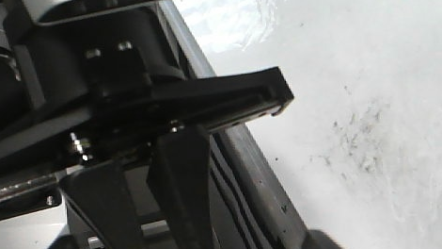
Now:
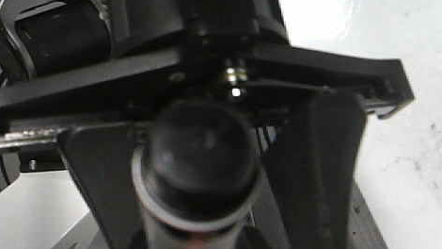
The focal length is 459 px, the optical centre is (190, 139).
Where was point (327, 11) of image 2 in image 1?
[237, 28]
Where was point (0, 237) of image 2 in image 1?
out of view
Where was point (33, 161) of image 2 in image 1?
out of view
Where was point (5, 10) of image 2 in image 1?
out of view
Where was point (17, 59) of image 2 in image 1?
out of view
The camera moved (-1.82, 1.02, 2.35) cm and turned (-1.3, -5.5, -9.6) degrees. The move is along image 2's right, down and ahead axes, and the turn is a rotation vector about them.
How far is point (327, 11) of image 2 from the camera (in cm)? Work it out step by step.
In image 1: (237, 28)
Lens distortion: small
With the camera's turn undone = (237, 28) rotated by (1.3, 5.5, 9.6) degrees = (302, 28)
Parallax in x = 302 - 327 = -25 px
Pixels from centre = 302 - 190 = 112 px
Depth = (focal length × move right - pixels from centre × move ahead) / parallax = (459 × (-1.82) - 112 × 2.35) / (-25) = (-835.38 - 263.2) / (-25) = -1098.58 / (-25) = 43.9 cm
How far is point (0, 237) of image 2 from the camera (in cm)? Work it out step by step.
In image 1: out of view, so can't triangulate
Depth ≈ 44.6 cm
